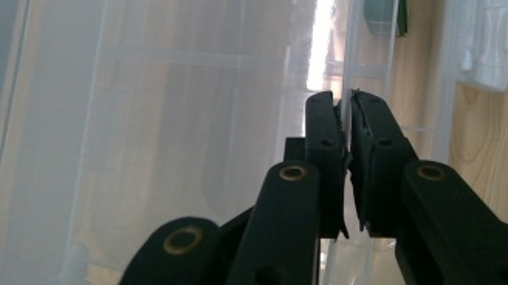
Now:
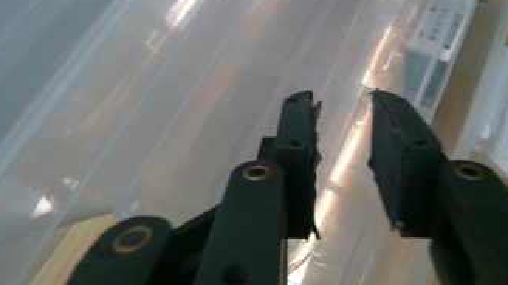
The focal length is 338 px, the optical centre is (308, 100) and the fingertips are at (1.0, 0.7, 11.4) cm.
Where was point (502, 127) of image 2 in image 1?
[483, 36]
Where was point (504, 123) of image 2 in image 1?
[484, 30]
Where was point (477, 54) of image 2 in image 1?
out of view
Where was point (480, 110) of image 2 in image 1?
[457, 34]
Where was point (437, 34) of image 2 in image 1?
out of view
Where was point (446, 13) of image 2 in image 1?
out of view
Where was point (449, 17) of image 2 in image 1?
out of view
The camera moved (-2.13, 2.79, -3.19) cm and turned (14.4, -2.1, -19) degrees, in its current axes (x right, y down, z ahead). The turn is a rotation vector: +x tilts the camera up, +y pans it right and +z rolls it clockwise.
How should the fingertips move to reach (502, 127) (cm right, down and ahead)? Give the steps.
Match in image 1: (483, 36)
Lens distortion: small
Corrected for the turn = (483, 36) rotated by (-14.4, 2.1, 19) degrees = (497, 184)
Disparity in y = 184 - 127 = 57 px
Pixels from centre = 184 - 100 = 84 px
Depth = (focal length · move down - pixels from centre · move ahead) / disparity = (338 · 2.79 - 84 · (-3.19)) / 57 = (943.02 - (-267.96)) / 57 = 1210.98 / 57 = 21.2 cm
Right of the camera = (x - centre x) · depth / focal length = (502 - 308) · 21.2 / 338 = 12.2 cm
Down from the camera = (y - centre y) · depth / focal length = (127 - 100) · 21.2 / 338 = 1.7 cm
From the fingertips = (right, down, depth) - fingertips = (12.2, 1.7, 21.2) - (1.0, 0.7, 11.4) = (11.2, 1.0, 9.8) cm
Between the fingers? no
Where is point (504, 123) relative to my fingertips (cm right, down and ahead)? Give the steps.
Match in image 1: (484, 30)
Lens distortion: small
Corrected for the turn = (484, 30) rotated by (-14.4, 2.1, 19) degrees = (500, 178)
Disparity in y = 178 - 123 = 55 px
Pixels from centre = 178 - 100 = 78 px
Depth = (focal length · move down - pixels from centre · move ahead) / disparity = (338 · 2.79 - 78 · (-3.19)) / 55 = (943.02 - (-248.82)) / 55 = 1191.84 / 55 = 21.7 cm
Right of the camera = (x - centre x) · depth / focal length = (504 - 308) · 21.7 / 338 = 12.6 cm
Down from the camera = (y - centre y) · depth / focal length = (123 - 100) · 21.7 / 338 = 1.5 cm
From the fingertips = (right, down, depth) - fingertips = (12.6, 1.5, 21.7) - (1.0, 0.7, 11.4) = (11.6, 0.8, 10.3) cm
Between the fingers? no
